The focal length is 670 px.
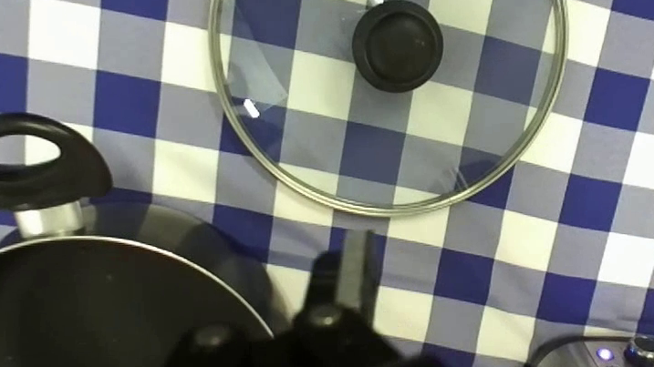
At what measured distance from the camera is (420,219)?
500mm

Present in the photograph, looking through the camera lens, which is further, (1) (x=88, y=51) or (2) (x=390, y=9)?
(1) (x=88, y=51)

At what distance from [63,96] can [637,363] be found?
449 mm

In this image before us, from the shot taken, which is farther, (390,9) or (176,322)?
(176,322)

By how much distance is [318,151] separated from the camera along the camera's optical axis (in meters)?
0.479

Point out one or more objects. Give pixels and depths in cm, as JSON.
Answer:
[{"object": "dial", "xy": [641, 351], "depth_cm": 47.7}, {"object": "light", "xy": [604, 353], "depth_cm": 49.0}]

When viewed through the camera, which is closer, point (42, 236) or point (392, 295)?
point (42, 236)

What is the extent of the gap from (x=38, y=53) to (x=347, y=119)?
209 millimetres

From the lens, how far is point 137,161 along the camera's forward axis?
489mm

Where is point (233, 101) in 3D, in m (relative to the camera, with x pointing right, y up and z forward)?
(-0.063, 0.057, 0.472)

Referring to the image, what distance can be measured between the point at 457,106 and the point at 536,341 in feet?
0.675

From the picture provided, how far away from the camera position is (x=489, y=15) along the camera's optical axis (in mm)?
451

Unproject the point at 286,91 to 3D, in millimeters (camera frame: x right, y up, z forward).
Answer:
(-27, 64, 468)

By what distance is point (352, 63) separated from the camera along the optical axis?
0.462 meters

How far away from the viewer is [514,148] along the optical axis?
469 mm

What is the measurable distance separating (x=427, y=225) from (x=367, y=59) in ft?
0.495

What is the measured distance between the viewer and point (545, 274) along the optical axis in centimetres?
50.9

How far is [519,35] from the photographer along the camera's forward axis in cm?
45.4
